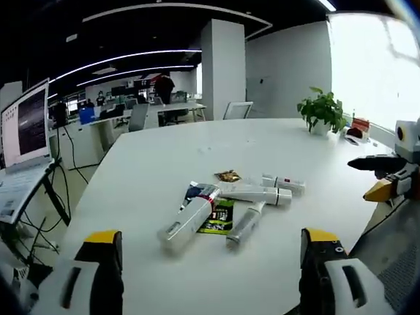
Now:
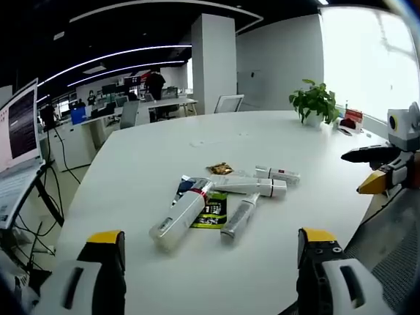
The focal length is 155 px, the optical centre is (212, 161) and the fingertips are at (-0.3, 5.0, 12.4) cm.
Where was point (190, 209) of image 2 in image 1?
[197, 214]
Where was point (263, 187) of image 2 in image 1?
[268, 195]
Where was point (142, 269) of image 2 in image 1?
[146, 271]
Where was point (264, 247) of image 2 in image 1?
[268, 254]
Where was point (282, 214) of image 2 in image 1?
[286, 222]
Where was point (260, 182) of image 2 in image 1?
[266, 191]
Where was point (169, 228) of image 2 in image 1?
[177, 232]
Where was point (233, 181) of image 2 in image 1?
[240, 188]
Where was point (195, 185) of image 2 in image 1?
[203, 192]
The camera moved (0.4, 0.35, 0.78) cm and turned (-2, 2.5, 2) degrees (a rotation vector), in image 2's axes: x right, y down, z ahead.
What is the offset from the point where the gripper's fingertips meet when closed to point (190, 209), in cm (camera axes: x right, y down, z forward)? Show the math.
In image 1: (197, 214)
Lens distortion: small
Without the rotation = (197, 214) rotated by (2, -2.5, -2) degrees = (192, 209)
Shift in x = 192 - 190 = 2 px, too small to triangulate
Depth by eye ≈ 26.6 cm
Right of the camera ≈ -3.9 cm
Down from the camera ≈ 8.6 cm
From the fingertips = (right, down, depth) - fingertips = (-3.9, 8.6, 26.6) - (-0.3, 5.0, 12.4) = (-3.6, 3.6, 14.2) cm
Between the fingers? no
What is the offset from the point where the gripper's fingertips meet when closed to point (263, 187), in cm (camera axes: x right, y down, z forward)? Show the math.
In image 1: (268, 195)
Lens distortion: small
Without the rotation = (268, 195) rotated by (2, -2.5, -2) degrees = (261, 187)
Shift in x = 261 - 263 = -2 px, too small to triangulate
Depth by eye ≈ 32.8 cm
Right of the camera ≈ 11.3 cm
Down from the camera ≈ 5.7 cm
From the fingertips = (right, down, depth) - fingertips = (11.3, 5.7, 32.8) - (-0.3, 5.0, 12.4) = (11.6, 0.7, 20.4) cm
Between the fingers? no
